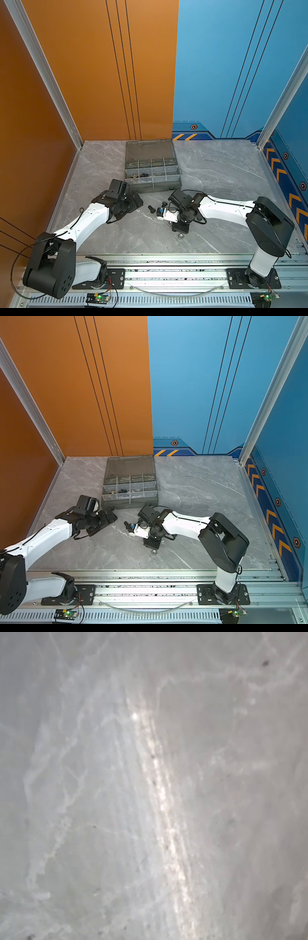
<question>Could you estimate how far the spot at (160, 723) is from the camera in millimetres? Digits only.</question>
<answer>109</answer>
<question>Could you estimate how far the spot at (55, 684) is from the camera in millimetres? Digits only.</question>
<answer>124</answer>
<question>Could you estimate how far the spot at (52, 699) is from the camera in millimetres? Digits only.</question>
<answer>125</answer>
